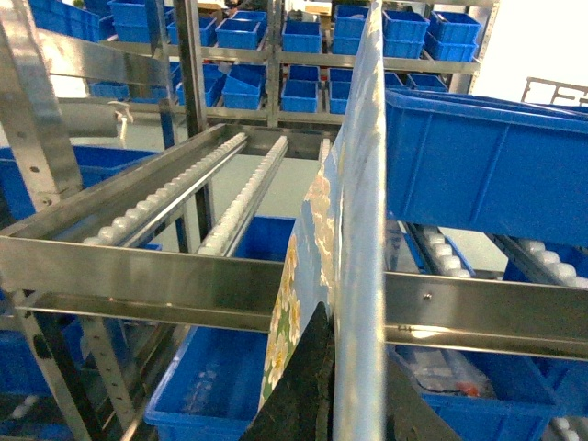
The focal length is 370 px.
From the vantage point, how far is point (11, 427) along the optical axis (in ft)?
2.94

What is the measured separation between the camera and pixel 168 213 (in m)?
0.69

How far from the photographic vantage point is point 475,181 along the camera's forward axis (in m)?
0.51

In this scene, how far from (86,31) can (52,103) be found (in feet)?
2.32

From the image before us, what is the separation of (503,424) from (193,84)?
1143mm

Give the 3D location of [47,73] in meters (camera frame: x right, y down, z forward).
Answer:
(-0.343, -0.208, 0.490)

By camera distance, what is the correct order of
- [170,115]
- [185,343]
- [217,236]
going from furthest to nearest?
[170,115]
[185,343]
[217,236]

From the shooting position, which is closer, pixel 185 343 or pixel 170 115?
pixel 185 343

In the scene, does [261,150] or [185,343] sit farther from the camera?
[261,150]

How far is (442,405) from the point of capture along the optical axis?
75.9cm

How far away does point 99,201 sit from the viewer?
1.998 ft

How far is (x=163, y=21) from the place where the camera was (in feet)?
3.37

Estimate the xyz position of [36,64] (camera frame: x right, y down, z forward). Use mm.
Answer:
(-344, -212, 472)

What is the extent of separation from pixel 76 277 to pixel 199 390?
0.60 m

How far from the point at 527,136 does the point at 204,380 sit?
901mm

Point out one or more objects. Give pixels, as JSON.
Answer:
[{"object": "flower gift bag", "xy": [355, 229]}]

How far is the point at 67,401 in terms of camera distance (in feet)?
2.23

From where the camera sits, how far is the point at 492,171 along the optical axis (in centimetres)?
49.7
